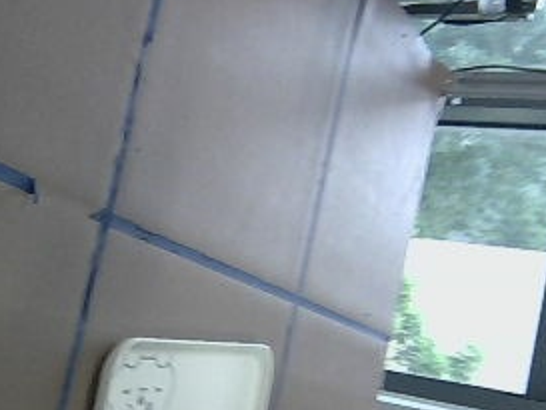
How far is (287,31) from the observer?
36.38 inches

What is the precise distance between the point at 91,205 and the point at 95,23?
4.87 inches

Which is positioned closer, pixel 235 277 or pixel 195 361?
pixel 195 361

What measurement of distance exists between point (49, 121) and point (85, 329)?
155 mm

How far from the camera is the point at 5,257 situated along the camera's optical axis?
561 mm

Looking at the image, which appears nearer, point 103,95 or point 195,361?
point 103,95

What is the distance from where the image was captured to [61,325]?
2.038 ft

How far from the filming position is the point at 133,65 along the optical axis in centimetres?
67.4

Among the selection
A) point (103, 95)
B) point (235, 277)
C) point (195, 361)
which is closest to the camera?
point (103, 95)

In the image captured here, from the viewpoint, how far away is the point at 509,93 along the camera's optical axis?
140.3 cm

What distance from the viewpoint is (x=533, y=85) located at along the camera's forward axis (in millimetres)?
1389

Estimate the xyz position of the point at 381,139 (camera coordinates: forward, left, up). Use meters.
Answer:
(1.230, -0.136, 0.084)

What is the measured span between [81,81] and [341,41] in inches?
19.53

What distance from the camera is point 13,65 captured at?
55.2cm

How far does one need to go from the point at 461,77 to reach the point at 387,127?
24.1 cm

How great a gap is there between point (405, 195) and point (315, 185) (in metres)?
0.36

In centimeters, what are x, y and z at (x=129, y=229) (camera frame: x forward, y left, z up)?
(69.0, 10.7, -1.8)

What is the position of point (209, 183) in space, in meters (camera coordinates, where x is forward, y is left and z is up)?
(0.804, 0.055, 0.019)

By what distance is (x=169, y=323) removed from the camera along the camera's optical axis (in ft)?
2.49

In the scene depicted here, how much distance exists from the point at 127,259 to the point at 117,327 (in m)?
0.05

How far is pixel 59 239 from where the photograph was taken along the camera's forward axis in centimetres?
61.0

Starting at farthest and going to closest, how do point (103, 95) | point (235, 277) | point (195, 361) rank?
point (235, 277) > point (195, 361) > point (103, 95)
